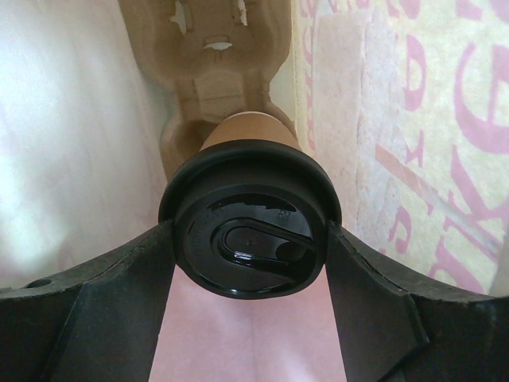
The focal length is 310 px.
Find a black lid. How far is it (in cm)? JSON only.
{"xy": [250, 204], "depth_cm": 13.1}
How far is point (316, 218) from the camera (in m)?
0.132
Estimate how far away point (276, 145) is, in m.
0.133
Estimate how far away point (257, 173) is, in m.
0.128
